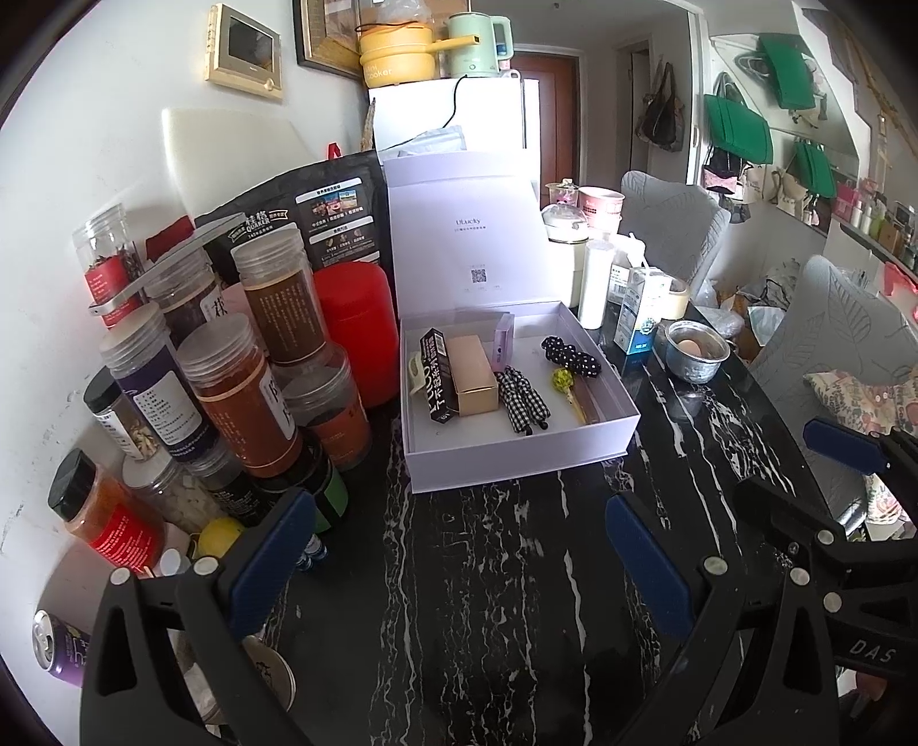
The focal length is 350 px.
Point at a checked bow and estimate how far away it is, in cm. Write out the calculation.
Position in the image: (520, 399)
Edges: (505, 406), (538, 393)
Size in pixels = sqrt((538 - 505)**2 + (406 - 393)**2) = 35 px
True size ~ 3.9 cm
Distance from the camera = focal length * true size / size in pixels = 350 * 3.9 / 35 = 39.0 cm
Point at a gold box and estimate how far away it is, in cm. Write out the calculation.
Position in the image: (474, 376)
Edges: (452, 378), (491, 370)
Size in pixels = sqrt((491 - 452)**2 + (378 - 370)**2) = 40 px
True size ~ 4.4 cm
Distance from the camera = focal length * true size / size in pixels = 350 * 4.4 / 40 = 38.5 cm
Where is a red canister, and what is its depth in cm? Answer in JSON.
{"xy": [359, 322], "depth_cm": 33.4}
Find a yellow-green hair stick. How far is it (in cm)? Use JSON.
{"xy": [566, 382], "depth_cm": 39.3}
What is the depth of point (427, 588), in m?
0.254
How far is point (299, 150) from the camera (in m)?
0.507
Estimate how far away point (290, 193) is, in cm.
33.4
